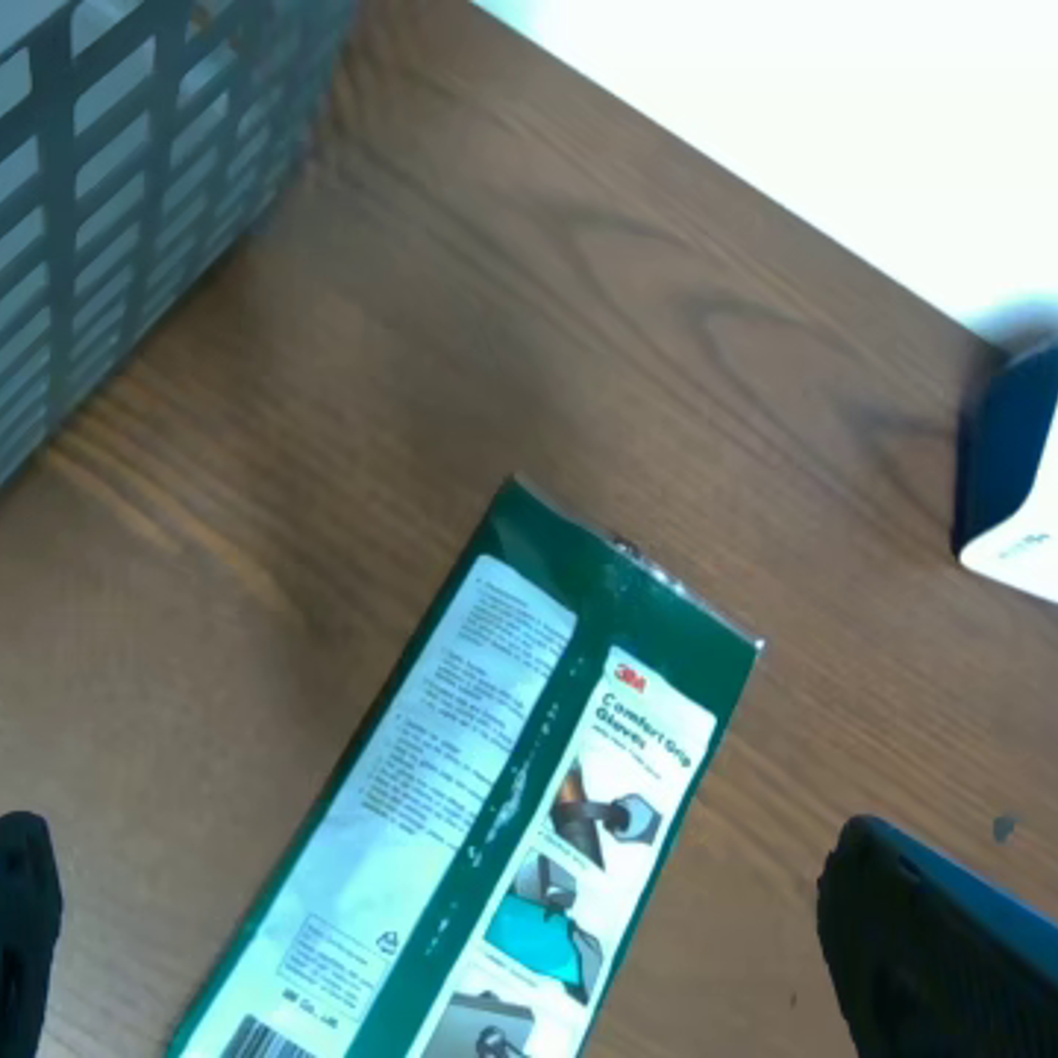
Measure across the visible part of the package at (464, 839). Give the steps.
Real size ≈ 13.5 cm
Endpoints: (340, 765), (630, 938)
Size in the image = √((630 − 340)² + (938 − 765)²) = 338 px
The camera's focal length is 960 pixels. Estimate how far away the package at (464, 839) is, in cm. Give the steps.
Distance = focal length × real size ÷ size in the image = 960 × 13.5 ÷ 338 = 38.3 cm
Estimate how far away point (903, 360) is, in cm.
53.5
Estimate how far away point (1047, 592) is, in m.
0.499
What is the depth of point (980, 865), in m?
0.447
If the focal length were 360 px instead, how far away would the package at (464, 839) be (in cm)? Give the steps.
Distance = focal length × real size ÷ size in the image = 360 × 13.5 ÷ 338 = 14.4 cm
